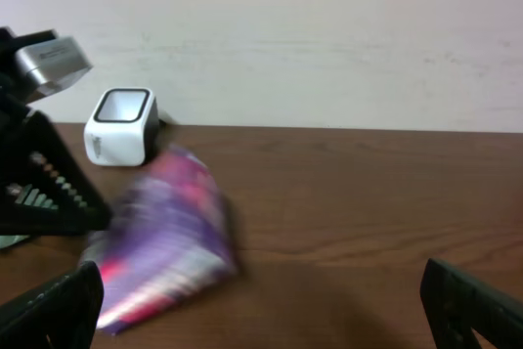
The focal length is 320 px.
[request] Along the viewing direction, how far away is the purple snack packet at (160, 254)? Roughly is fine.
[reply] Roughly 9 inches.
[request] Is the purple snack packet at (160, 254) further left than the gripper is?
[reply] Yep.
